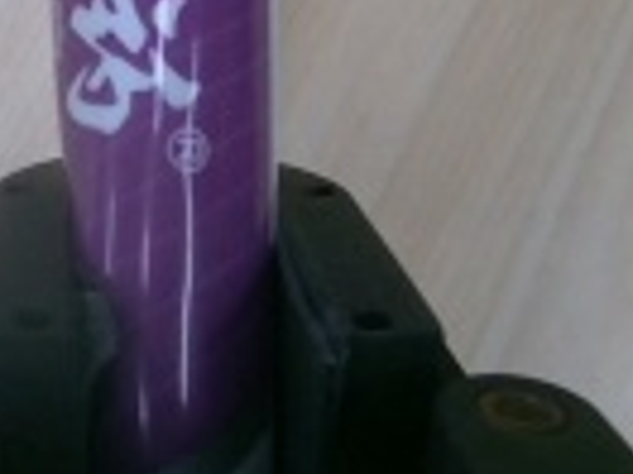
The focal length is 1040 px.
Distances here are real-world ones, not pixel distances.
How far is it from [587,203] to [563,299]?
14mm

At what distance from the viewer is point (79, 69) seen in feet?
0.27

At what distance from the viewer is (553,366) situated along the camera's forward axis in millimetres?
155

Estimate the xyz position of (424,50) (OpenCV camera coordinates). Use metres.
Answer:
(0.014, -0.026, 0.153)

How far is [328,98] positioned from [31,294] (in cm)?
7.9

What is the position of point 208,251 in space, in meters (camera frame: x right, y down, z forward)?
(-0.009, 0.001, 0.083)

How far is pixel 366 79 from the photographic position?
15.0 centimetres

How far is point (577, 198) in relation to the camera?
0.16 meters

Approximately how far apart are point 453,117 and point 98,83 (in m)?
0.08

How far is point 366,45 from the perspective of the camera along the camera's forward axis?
0.15 metres

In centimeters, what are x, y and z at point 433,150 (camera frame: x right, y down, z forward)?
(1.5, -1.2, 15.2)

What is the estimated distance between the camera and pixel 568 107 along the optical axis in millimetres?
158

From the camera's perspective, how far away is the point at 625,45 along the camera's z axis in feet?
0.53

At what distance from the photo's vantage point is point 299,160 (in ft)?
0.48

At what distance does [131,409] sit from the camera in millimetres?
83
